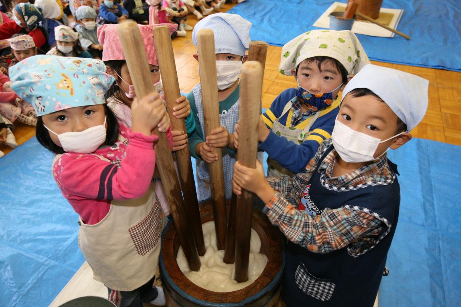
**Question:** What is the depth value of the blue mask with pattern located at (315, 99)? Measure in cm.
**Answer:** 108.0 cm.

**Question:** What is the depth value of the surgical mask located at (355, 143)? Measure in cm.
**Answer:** 85.3 cm.

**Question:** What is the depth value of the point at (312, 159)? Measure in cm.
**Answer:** 102.7 cm.

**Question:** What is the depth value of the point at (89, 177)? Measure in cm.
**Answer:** 85.1 cm.

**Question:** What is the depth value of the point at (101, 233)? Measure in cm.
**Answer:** 95.3 cm.

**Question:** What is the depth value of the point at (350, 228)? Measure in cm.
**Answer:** 83.2 cm.

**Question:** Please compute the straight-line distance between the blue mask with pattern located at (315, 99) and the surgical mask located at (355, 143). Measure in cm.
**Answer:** 26.6 cm.

